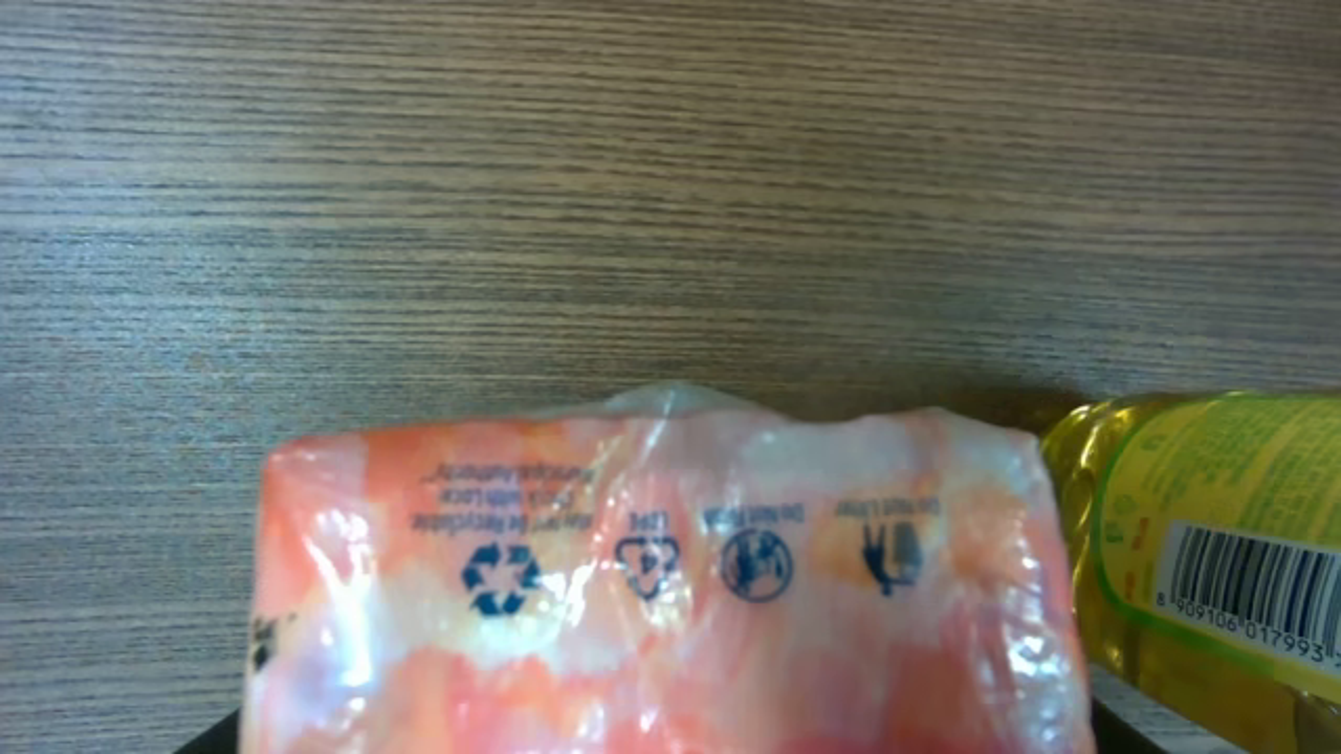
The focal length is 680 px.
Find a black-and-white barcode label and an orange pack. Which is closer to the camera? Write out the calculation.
Black-and-white barcode label: at (1249, 585), depth ≈ 10.1 cm
Orange pack: at (650, 574), depth ≈ 5.7 cm
Compare the depths: 5.7 < 10.1
Closer to the camera: orange pack
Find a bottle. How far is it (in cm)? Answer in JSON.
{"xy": [1195, 478], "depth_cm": 11.7}
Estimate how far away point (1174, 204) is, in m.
0.17
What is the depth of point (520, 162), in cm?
15.3
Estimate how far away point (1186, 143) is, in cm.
17.1
